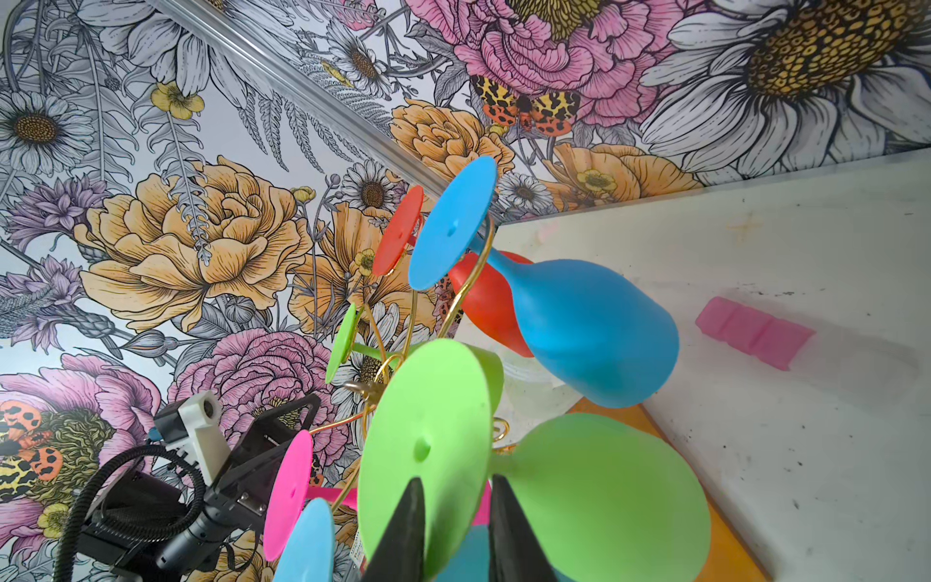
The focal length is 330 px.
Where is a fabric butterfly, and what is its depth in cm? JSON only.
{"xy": [548, 112], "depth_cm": 46.2}
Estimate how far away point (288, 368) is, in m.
0.696
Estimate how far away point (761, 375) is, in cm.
31.4
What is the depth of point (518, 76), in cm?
42.8
